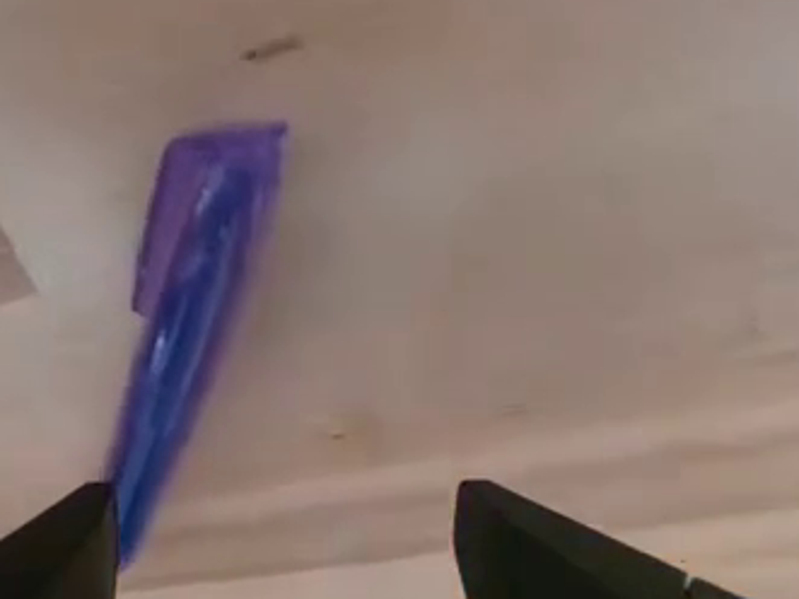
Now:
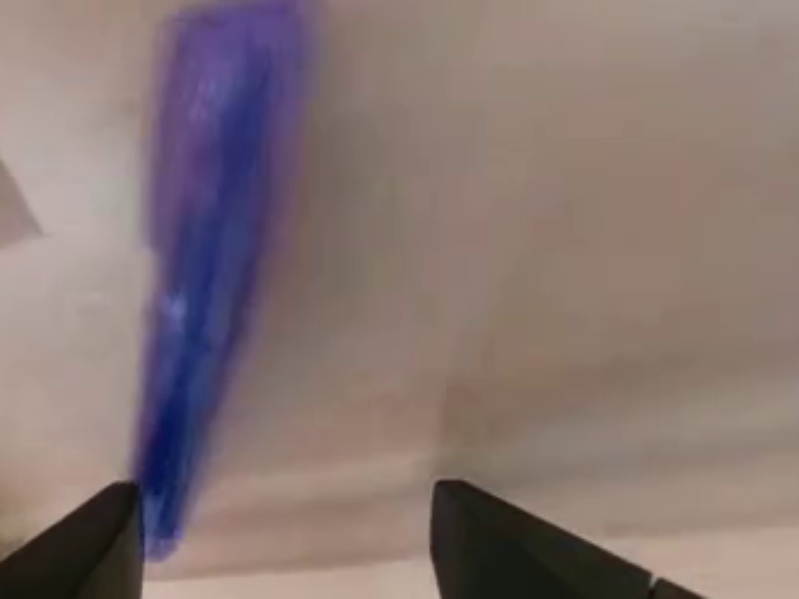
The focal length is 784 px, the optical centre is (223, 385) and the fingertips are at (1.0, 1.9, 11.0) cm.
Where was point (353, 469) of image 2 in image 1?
[293, 491]
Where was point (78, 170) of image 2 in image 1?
[74, 245]
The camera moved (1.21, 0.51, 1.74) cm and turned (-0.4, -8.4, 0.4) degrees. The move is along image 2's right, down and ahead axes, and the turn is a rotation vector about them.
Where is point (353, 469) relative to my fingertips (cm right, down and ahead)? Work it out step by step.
Same point in image 1: (293, 491)
Lens distortion: small
Without the rotation = (293, 491) rotated by (0.4, 8.4, -0.4) degrees = (412, 487)
Disparity in x = 412 − 353 = 59 px
Pixels from centre = 412 − 223 = 189 px
Depth = (focal length × move right − pixels from centre × move ahead) / disparity = (784 × 1.21 − 189 × 1.74) / 59 = (948.64 − 328.86) / 59 = 619.78 / 59 = 10.5 cm
Right of the camera = (x − centre x) × depth / focal length = (353 − 223) × 10.5 / 784 = 1.7 cm
Down from the camera = (y − centre y) × depth / focal length = (469 − 385) × 10.5 / 784 = 1.1 cm
Offset = (right, down, depth) − fingertips = (1.7, 1.1, 10.5) − (1.0, 1.9, 11.0) = (0.7, -0.8, -0.5) cm
Would the fingertips close on that exact spot? yes
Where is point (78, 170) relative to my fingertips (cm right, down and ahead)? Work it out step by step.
Same point in image 1: (74, 245)
Lens distortion: small
Without the rotation = (74, 245) rotated by (0.4, 8.4, -0.4) degrees = (190, 242)
Disparity in x = 190 − 78 = 112 px
Pixels from centre = 190 − 223 = -33 px
Depth = (focal length × move right − pixels from centre × move ahead) / disparity = (784 × 1.21 − (-33) × 1.74) / 112 = (948.64 − (-57.42)) / 112 = 1006.06 / 112 = 9.0 cm
Right of the camera = (x − centre x) × depth / focal length = (78 − 223) × 9.0 / 784 = -1.7 cm
Down from the camera = (y − centre y) × depth / focal length = (170 − 385) × 9.0 / 784 = -2.5 cm
Offset = (right, down, depth) − fingertips = (-1.7, -2.5, 9.0) − (1.0, 1.9, 11.0) = (-2.7, -4.4, -2.0) cm
Would the fingertips close on that exact spot? no
